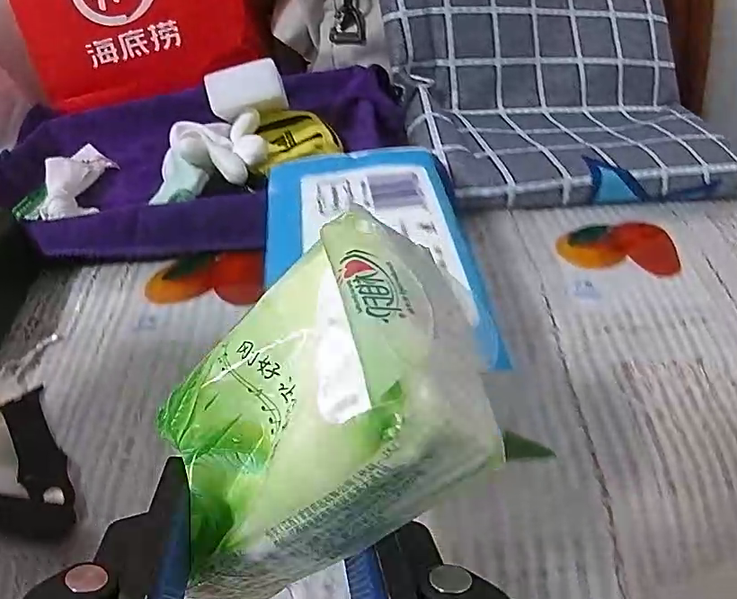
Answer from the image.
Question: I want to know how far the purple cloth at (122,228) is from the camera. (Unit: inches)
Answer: 12.5 in

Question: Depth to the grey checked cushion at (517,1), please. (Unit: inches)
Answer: 15.6 in

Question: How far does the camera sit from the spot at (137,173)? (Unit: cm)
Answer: 42.7 cm

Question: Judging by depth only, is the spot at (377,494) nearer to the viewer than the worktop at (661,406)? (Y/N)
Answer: Y

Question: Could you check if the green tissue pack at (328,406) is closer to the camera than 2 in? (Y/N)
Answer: N

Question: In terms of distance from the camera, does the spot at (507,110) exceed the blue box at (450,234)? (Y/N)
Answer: Y

